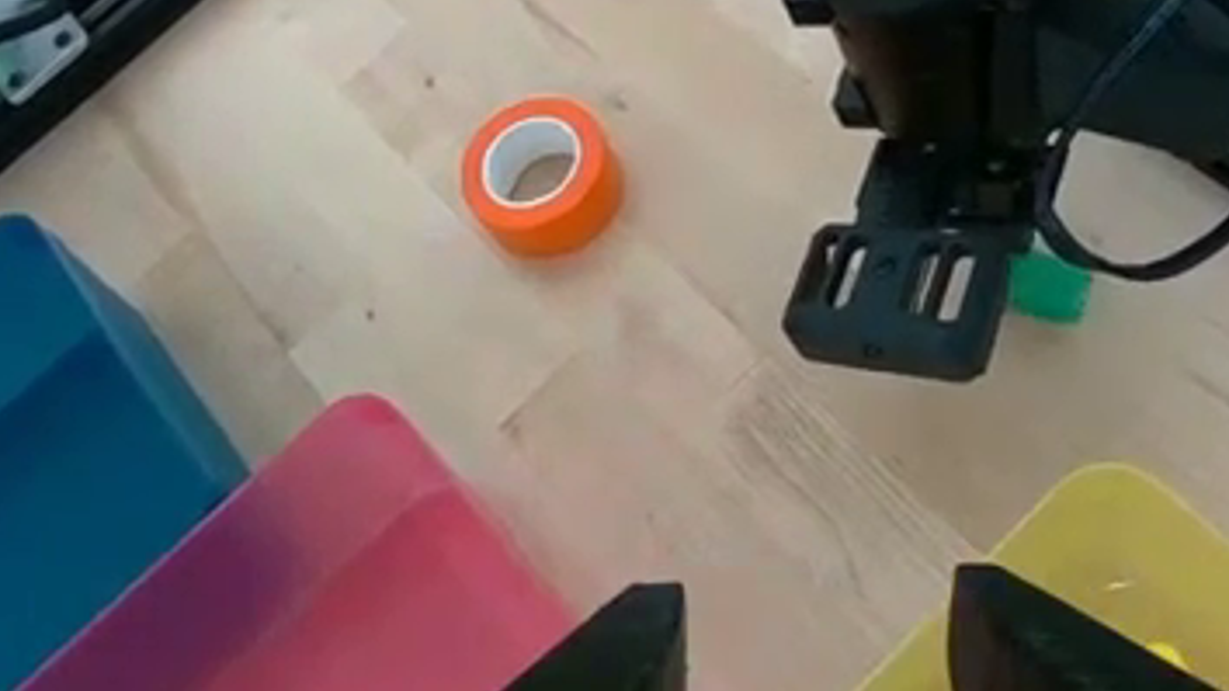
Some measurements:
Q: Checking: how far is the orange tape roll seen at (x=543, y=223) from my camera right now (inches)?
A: Approximately 17.4 inches.
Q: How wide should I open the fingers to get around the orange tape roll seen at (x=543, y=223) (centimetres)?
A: About 6.0 centimetres across.
